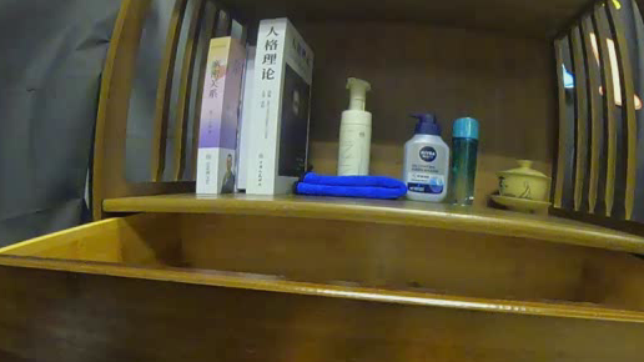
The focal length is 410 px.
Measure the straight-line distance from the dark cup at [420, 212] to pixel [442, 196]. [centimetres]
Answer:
I don't see the dark cup anywhere in the frame.
Nearer to camera: pixel [55, 291], or the folded blue cloth?
Answer:
Pixel [55, 291]
Point to the small lidded cup.
Answer:
[523, 181]
